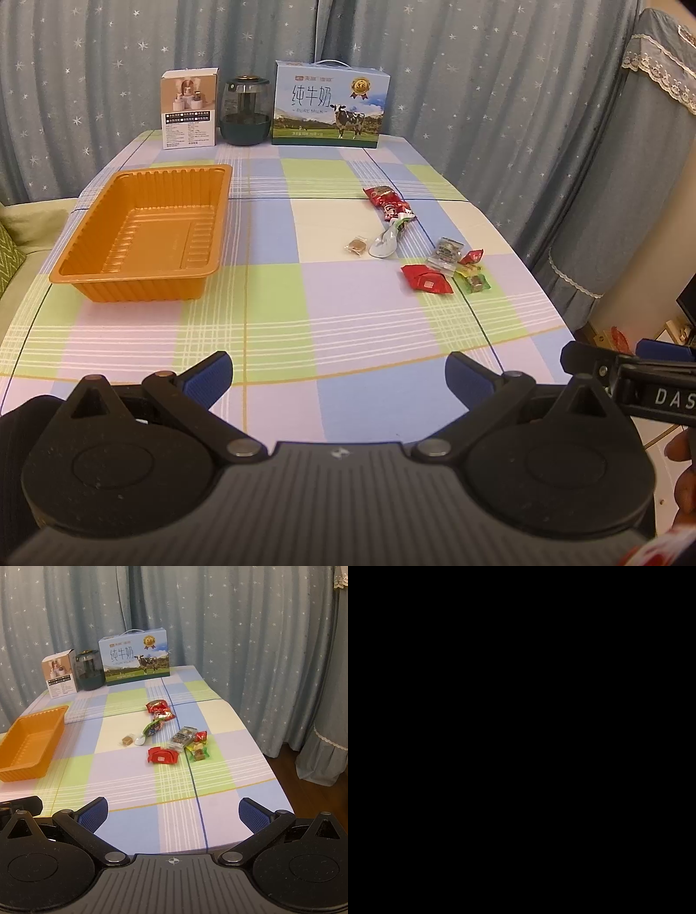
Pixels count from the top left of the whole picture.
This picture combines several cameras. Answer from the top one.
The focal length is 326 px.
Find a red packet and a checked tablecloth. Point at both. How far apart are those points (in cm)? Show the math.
Red packet: pixel (426, 279), depth ~ 42.0 cm
Checked tablecloth: pixel (330, 304), depth ~ 38.8 cm
Gap across the image ~ 12.9 cm
Depth gap = 42.0 - 38.8 = 3.2 cm
Distance = sqrt(gap across the image**2 + depth gap**2) = sqrt(12.9**2 + 3.2**2) = 13.3 cm
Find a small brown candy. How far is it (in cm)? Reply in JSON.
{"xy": [355, 247], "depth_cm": 46.5}
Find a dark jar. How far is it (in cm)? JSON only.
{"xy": [244, 111], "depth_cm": 66.5}
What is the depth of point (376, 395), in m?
0.307
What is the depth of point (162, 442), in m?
0.055
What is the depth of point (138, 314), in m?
0.326
